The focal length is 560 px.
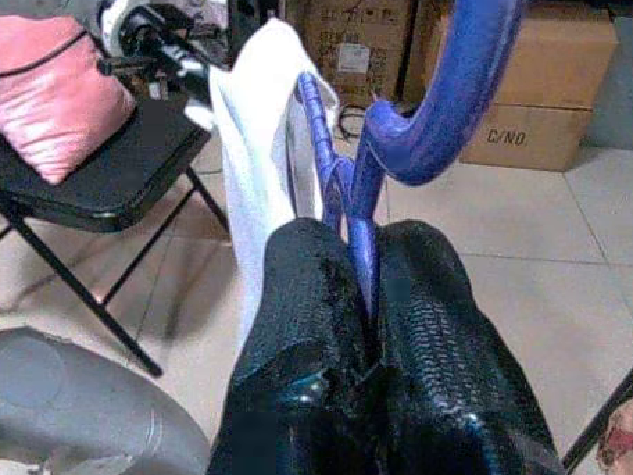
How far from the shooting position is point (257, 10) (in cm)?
128.6

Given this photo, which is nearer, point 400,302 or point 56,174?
point 400,302

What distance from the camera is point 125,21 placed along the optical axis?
0.430 meters

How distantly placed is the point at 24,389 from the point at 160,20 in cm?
29.0

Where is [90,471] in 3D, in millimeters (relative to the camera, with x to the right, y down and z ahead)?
(-176, 182, 448)

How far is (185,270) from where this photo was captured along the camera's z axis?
1236mm

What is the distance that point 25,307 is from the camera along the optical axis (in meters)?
1.186

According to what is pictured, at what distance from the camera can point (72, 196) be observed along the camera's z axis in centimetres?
89.8

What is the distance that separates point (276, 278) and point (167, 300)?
1142 mm

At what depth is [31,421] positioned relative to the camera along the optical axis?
0.397 metres

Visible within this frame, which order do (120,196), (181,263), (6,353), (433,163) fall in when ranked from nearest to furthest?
(433,163) → (6,353) → (120,196) → (181,263)

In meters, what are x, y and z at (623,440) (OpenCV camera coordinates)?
(0.258, 0.170, 0.476)

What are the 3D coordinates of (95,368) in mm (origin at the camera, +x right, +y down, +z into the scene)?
(-174, 103, 446)

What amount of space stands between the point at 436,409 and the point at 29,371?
1.360 ft

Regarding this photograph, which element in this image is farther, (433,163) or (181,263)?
(181,263)

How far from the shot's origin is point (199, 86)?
0.425 meters

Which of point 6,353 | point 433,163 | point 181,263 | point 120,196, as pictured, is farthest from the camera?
point 181,263

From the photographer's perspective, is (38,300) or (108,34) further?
(38,300)

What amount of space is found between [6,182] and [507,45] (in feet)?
3.339

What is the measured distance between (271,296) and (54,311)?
4.060ft

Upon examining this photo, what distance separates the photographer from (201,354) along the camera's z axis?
3.527 ft

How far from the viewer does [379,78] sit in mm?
1593

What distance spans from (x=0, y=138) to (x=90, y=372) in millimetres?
731
